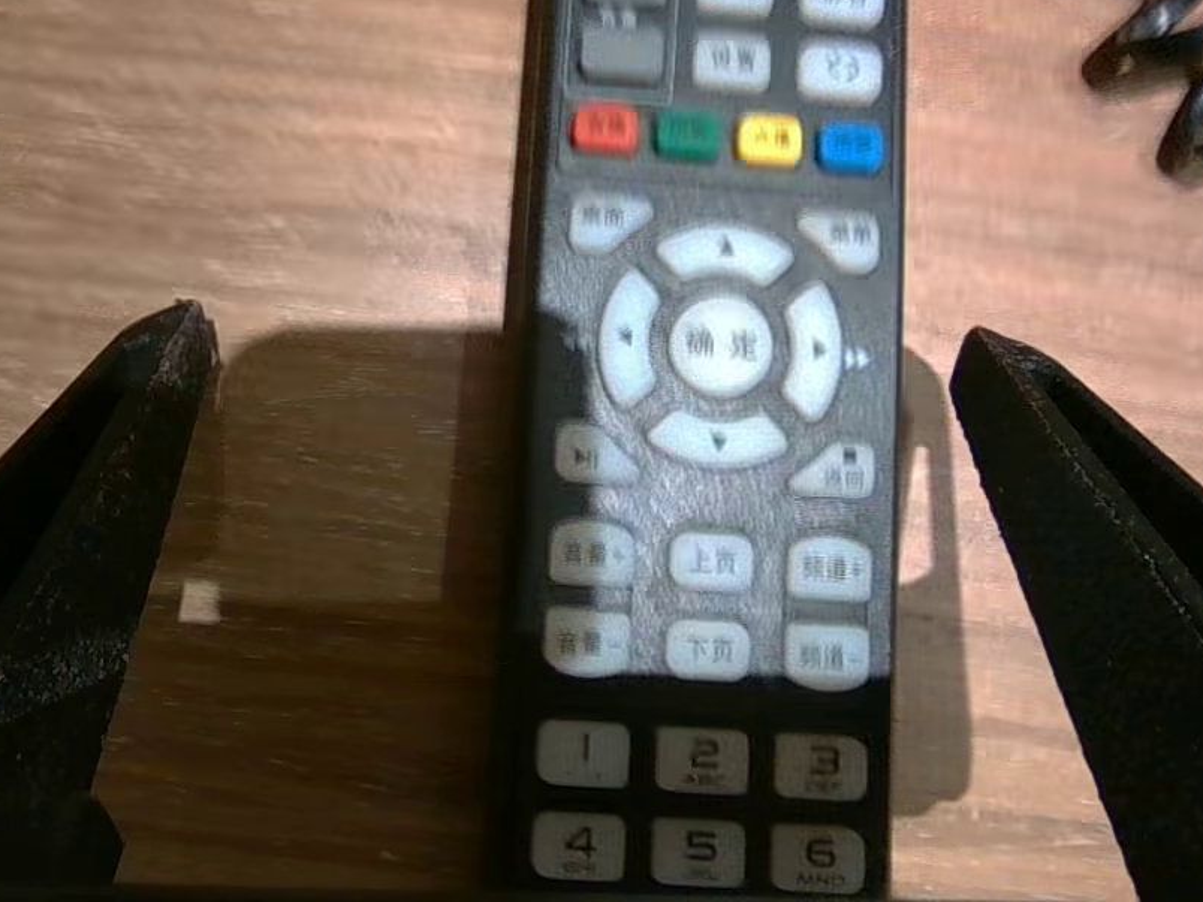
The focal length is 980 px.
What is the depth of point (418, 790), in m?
0.137
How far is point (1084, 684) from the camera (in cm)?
7.4
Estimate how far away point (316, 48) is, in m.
0.143
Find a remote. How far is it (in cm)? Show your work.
Pixel: (696, 642)
Edge pixels: (524, 356), (898, 364)
Apparent span = sqrt((898 - 524)**2 + (364 - 356)**2) = 374 px
Physical span ~ 4.7 cm
Distance from the camera = focal length * physical span / apparent span = 980 * 4.7 / 374 = 12.3 cm
